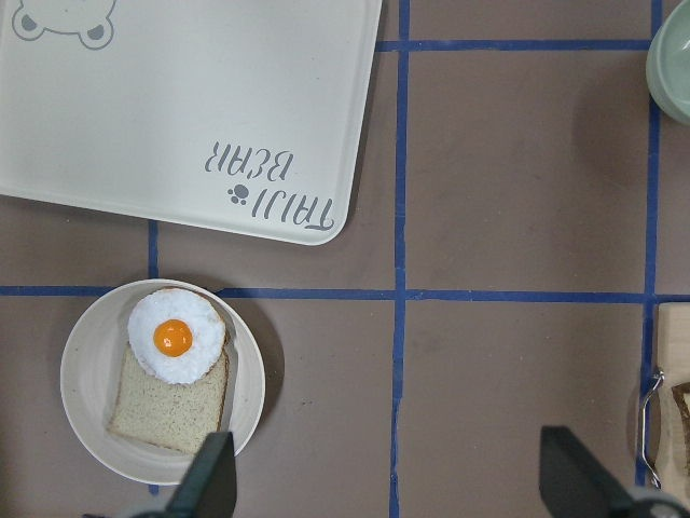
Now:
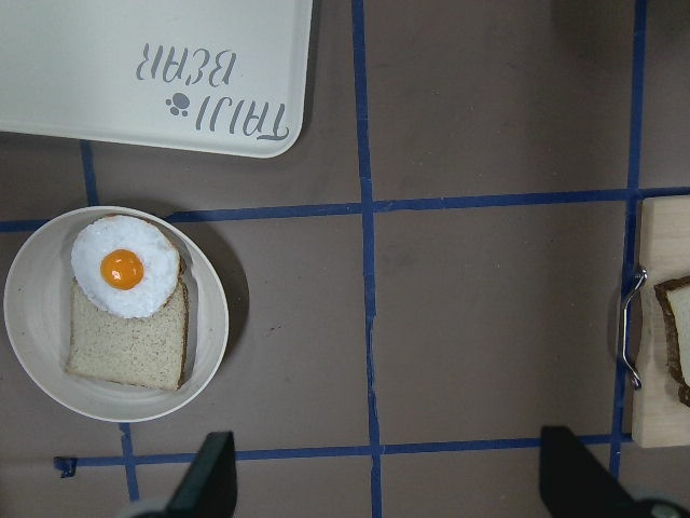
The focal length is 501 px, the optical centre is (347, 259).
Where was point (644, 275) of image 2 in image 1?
[661, 377]
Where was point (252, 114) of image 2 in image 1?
[303, 207]
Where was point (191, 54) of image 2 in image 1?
[254, 153]
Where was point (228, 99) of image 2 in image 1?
[282, 193]
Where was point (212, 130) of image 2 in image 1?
[266, 218]
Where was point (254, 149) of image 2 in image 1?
[302, 237]
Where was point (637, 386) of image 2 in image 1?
[657, 488]
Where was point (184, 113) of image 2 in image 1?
[243, 202]
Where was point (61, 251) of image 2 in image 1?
[119, 317]
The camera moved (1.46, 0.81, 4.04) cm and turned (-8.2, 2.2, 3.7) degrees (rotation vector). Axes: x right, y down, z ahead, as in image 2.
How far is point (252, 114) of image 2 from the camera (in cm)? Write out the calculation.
Same point in image 1: (303, 207)
Lens distortion: small
Without the rotation = (303, 207) rotated by (8.2, -2.2, -3.7) degrees = (276, 136)
Disparity in x = 276 − 252 = 24 px
Pixels from centre = 276 − 347 = -71 px
Depth = (focal length × move right − pixels from centre × move ahead) ÷ disparity = (501 × 1.46 − (-71) × 4.04) ÷ 24 = (731.46 − (-286.84)) ÷ 24 = 1018.3 ÷ 24 = 42.4 cm
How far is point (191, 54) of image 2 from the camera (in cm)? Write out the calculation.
Same point in image 1: (254, 153)
Lens distortion: small
Without the rotation = (254, 153) rotated by (8.2, -2.2, -3.7) degrees = (220, 81)
Disparity in x = 220 − 191 = 29 px
Pixels from centre = 220 − 347 = -127 px
Depth = (focal length × move right − pixels from centre × move ahead) ÷ disparity = (501 × 1.46 − (-127) × 4.04) ÷ 29 = (731.46 − (-513.08)) ÷ 29 = 1244.54 ÷ 29 = 42.9 cm
